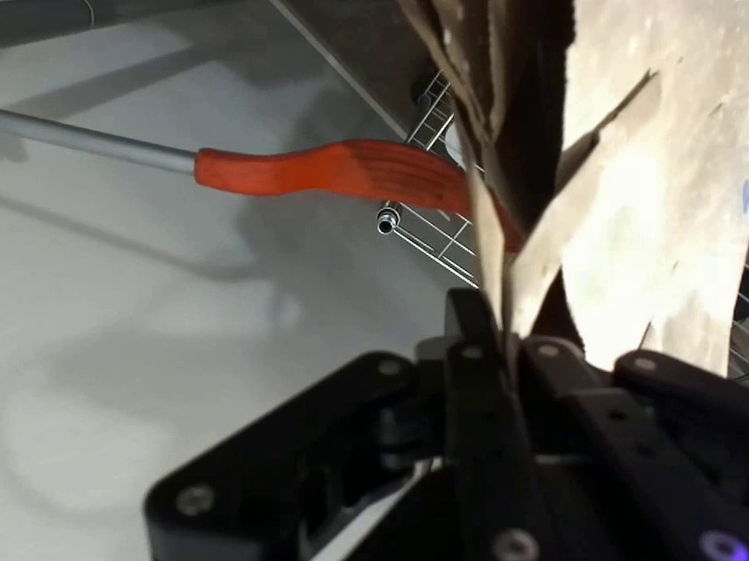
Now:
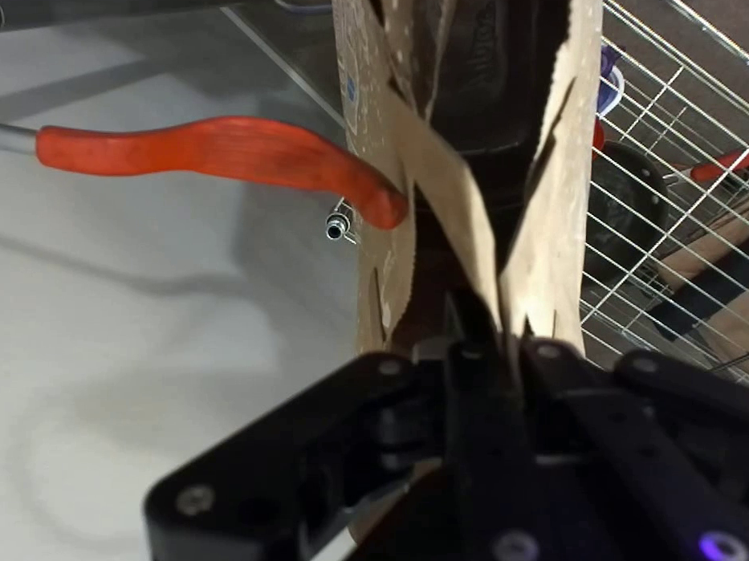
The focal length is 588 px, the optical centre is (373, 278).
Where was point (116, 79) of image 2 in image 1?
[171, 67]
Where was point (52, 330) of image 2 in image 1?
[129, 316]
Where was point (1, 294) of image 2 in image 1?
[83, 281]
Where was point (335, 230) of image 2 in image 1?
[386, 225]
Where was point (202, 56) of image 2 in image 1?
[247, 42]
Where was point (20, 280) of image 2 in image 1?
[99, 267]
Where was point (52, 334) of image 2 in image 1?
[129, 319]
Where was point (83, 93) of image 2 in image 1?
[143, 81]
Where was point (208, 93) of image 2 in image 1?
[254, 80]
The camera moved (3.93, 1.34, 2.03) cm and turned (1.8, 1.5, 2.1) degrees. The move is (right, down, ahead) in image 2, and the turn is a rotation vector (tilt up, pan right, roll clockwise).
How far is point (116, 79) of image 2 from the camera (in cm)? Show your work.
Match in image 1: (171, 67)
Lens distortion: small
Corrected for the turn = (171, 67) rotated by (-1.8, -1.5, -2.1) degrees = (149, 94)
Shift in x = 149 - 116 = 33 px
Pixels from centre = 149 - 373 = -224 px
Depth = (focal length * move right - pixels from centre * move ahead) / shift = (588 * 3.93 - (-224) * 2.03) / 33 = (2310.84 - (-454.72)) / 33 = 2765.56 / 33 = 83.8 cm
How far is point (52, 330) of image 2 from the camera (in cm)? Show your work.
Match in image 1: (129, 316)
Lens distortion: small
Corrected for the turn = (129, 316) rotated by (-1.8, -1.5, -2.1) degrees = (112, 344)
Shift in x = 112 - 52 = 60 px
Pixels from centre = 112 - 373 = -261 px
Depth = (focal length * move right - pixels from centre * move ahead) / shift = (588 * 3.93 - (-261) * 2.03) / 60 = (2310.84 - (-529.83)) / 60 = 2840.67 / 60 = 47.3 cm
